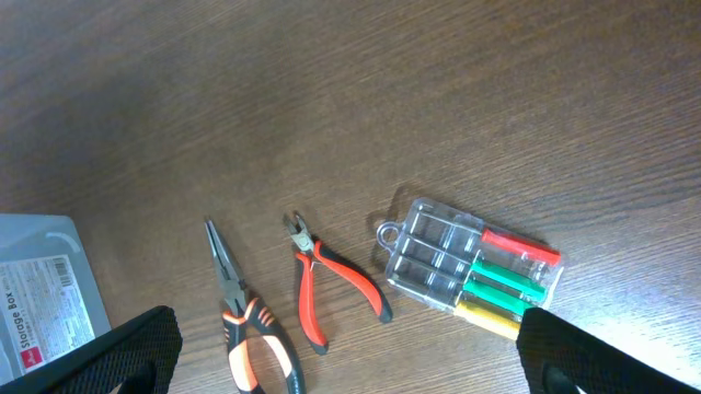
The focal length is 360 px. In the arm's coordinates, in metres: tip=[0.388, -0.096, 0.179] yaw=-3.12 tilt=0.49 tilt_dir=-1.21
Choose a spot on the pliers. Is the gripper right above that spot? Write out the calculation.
Pliers: pixel (312, 253)
Going straight down, the gripper lands at: (390, 249)
Offset right in the picture ≈ -0.060 m
Offset up in the picture ≈ -0.005 m
Picture right, in the arm's axes = (cos(yaw), sin(yaw)) = (cos(-3.12), sin(-3.12)) = (-1.000, -0.022)
Picture up, in the arm's axes = (-sin(yaw), cos(yaw)) = (0.022, -1.000)
Move = offset right · picture right + offset up · picture up = -0.060 · (-1.000, -0.022) + (-0.005) · (0.022, -1.000) = (0.060, 0.006) m
Goal = tip + move = (0.388, -0.096) + (0.060, 0.006) = (0.448, -0.090) m
Distance to move = √(0.060² + 0.006²) = 0.060 m
Lined up (within 0.02 m)? 0.060 ≥ 0.02, so no
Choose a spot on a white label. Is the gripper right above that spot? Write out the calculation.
White label: pixel (47, 321)
Going straight down, the gripper lands at: (390, 249)
Offset right in the picture ≈ -0.253 m
Offset up in the picture ≈ -0.057 m
Picture right, in the arm's axes = (cos(yaw), sin(yaw)) = (cos(-3.12), sin(-3.12)) = (-1.000, -0.022)
Picture up, in the arm's axes = (-sin(yaw), cos(yaw)) = (0.022, -1.000)
Move = offset right · picture right + offset up · picture up = -0.253 · (-1.000, -0.022) + (-0.057) · (0.022, -1.000) = (0.252, 0.063) m
Goal = tip + move = (0.388, -0.096) + (0.252, 0.063) = (0.640, -0.033) m
Distance to move = √(0.252² + 0.063²) = 0.260 m
Lined up (within 0.02 m)? 0.260 ≥ 0.02, so no
